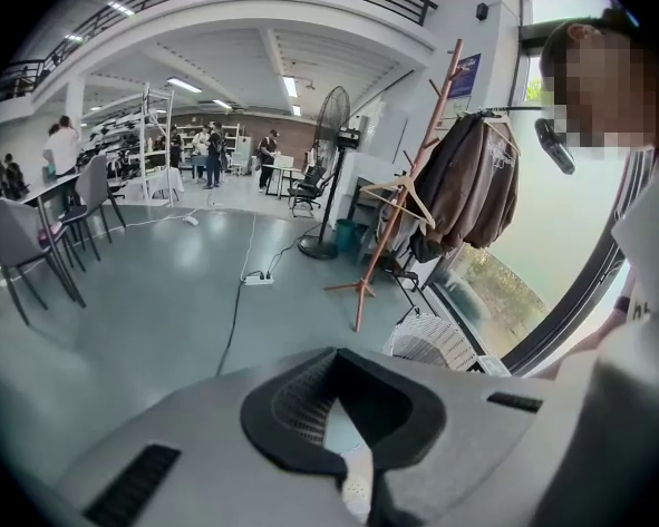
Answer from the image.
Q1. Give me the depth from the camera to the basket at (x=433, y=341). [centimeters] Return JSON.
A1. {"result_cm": 64.0}

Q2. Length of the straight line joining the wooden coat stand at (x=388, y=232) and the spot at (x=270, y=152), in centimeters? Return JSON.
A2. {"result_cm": 410.0}

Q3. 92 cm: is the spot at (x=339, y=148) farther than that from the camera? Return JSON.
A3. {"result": true}

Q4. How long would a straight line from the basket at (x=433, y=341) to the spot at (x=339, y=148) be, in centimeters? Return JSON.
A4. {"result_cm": 143.4}

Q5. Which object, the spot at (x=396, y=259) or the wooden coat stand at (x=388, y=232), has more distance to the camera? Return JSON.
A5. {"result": "spot at (x=396, y=259)"}

